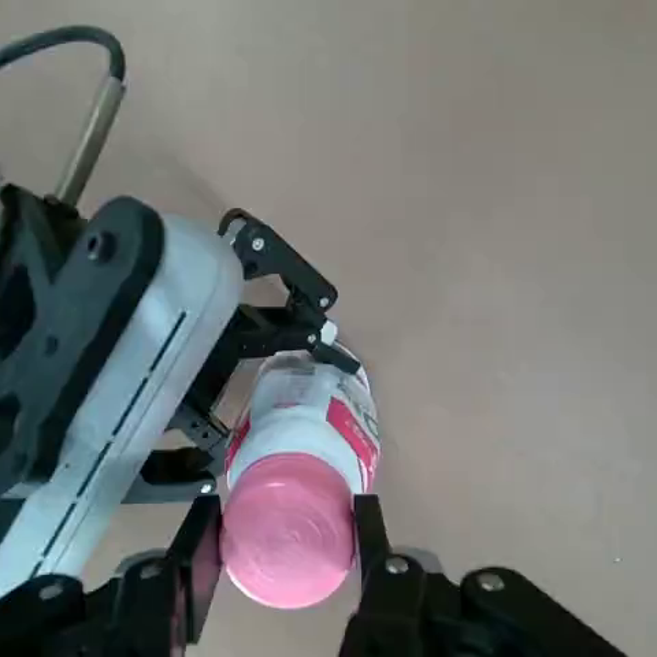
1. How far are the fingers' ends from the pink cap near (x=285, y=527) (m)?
0.012 m
